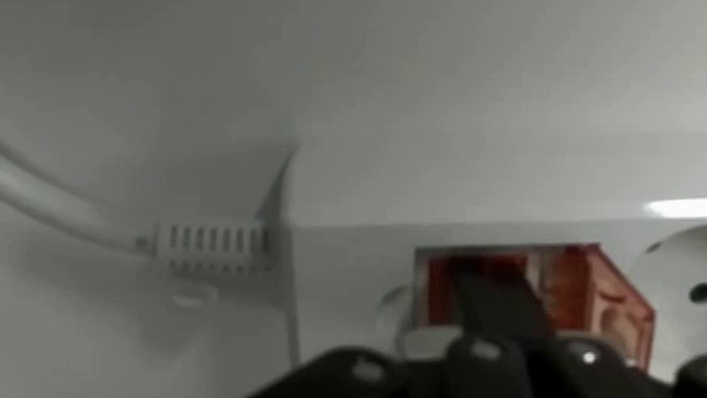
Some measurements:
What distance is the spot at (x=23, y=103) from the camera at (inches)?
I'd estimate 8.0in.
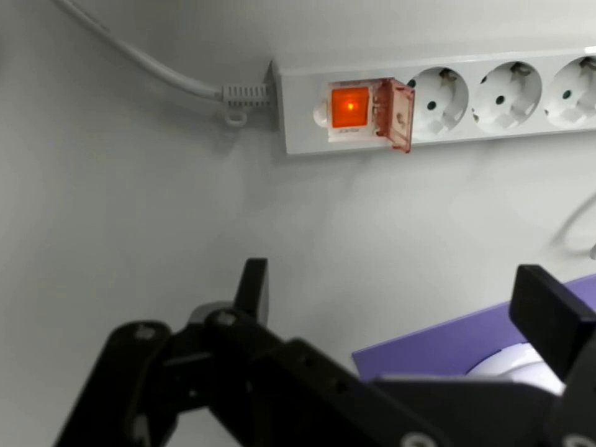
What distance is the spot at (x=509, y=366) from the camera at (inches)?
I'd estimate 16.8in.
